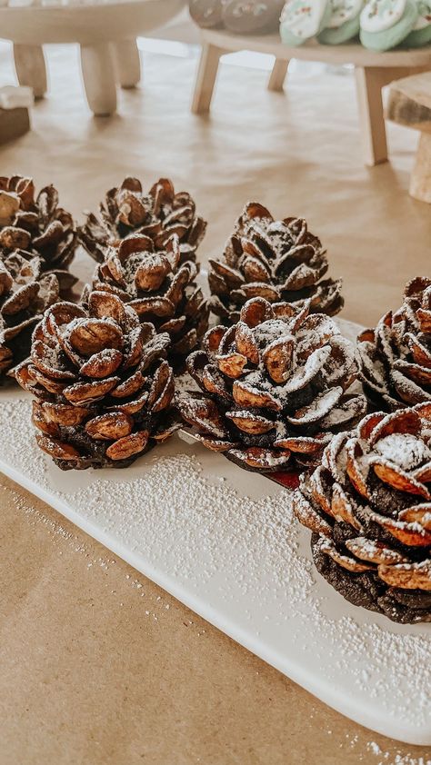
From where the picture was taken, the wooden stand leg at (371, 114) is about 77.8 centimeters away.
Measured from the camera, the brownie pinecone at (273, 387) is 41.9 centimeters away.
The estimated depth of the spot at (194, 174) from the camera is 78.5 centimeters.
The range from the camera to the spot at (377, 465) is 37.8 centimeters.
The camera sees the spot at (137, 593) at a depth of 42.7 centimeters.
